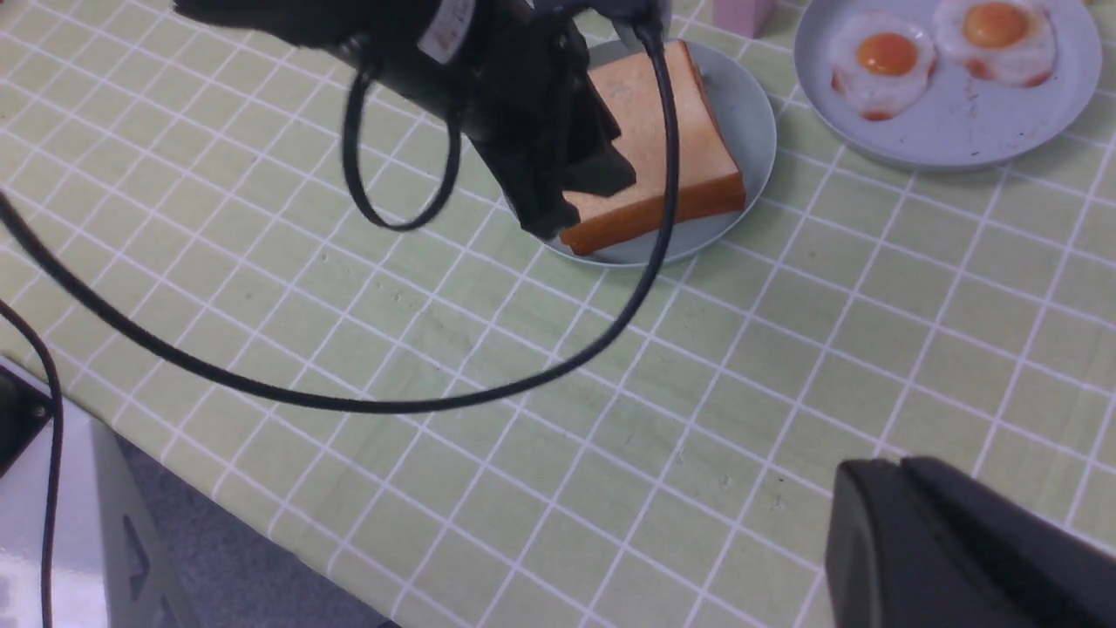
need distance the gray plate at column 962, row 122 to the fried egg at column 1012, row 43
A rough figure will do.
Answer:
approximately 68 mm
